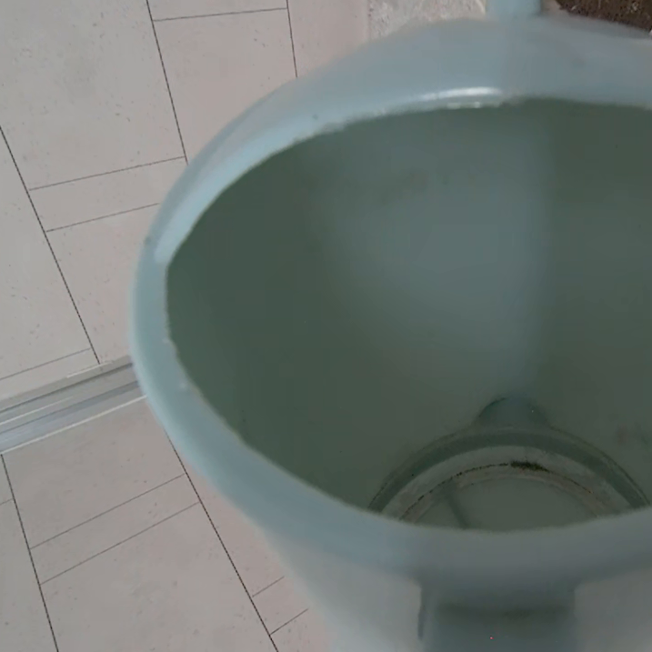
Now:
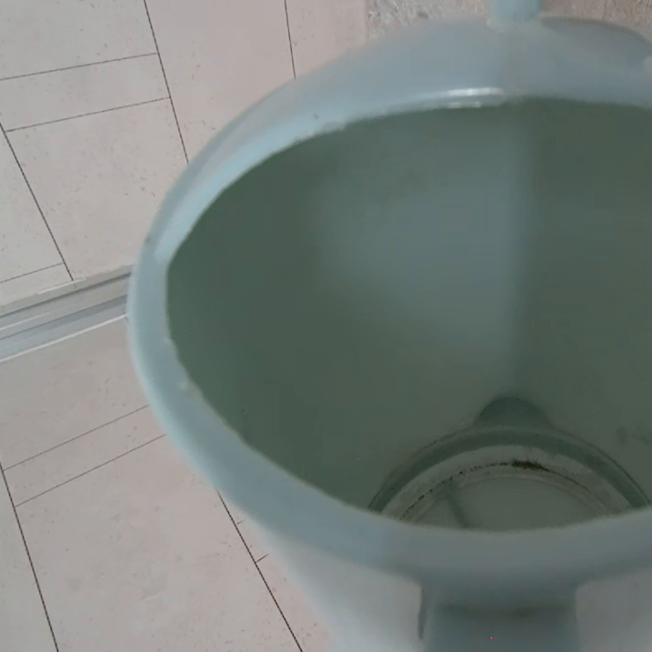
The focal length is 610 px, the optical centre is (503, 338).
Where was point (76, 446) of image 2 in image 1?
[100, 525]
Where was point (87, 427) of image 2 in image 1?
[110, 506]
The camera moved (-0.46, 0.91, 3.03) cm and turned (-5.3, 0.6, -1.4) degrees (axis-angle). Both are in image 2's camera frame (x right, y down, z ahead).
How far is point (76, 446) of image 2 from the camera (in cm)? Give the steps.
In image 1: (100, 525)
Lens distortion: small, but non-square pixels can throw off triangulation
Depth by eye ≈ 49.5 cm
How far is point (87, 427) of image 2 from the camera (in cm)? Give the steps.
In image 1: (110, 506)
Lens distortion: small, but non-square pixels can throw off triangulation
Depth by eye ≈ 50.8 cm
